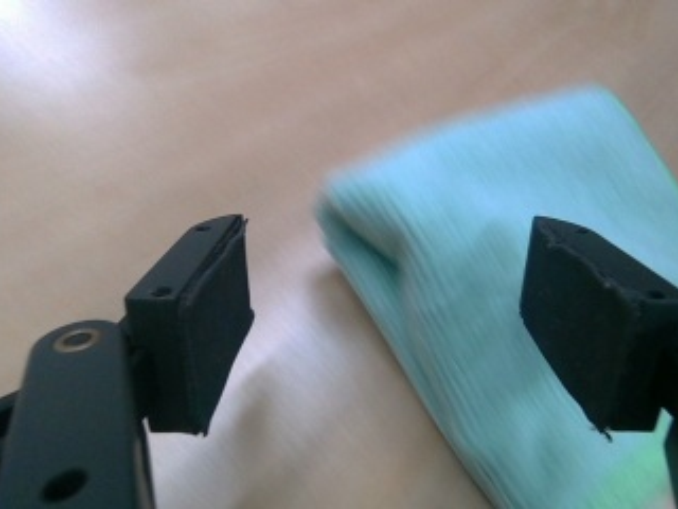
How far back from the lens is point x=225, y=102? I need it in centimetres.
18.8 cm
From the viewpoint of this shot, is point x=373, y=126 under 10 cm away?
no
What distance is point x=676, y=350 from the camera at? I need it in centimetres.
6.4 cm
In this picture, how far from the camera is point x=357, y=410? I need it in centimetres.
13.1 cm
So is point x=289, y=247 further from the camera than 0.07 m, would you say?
yes
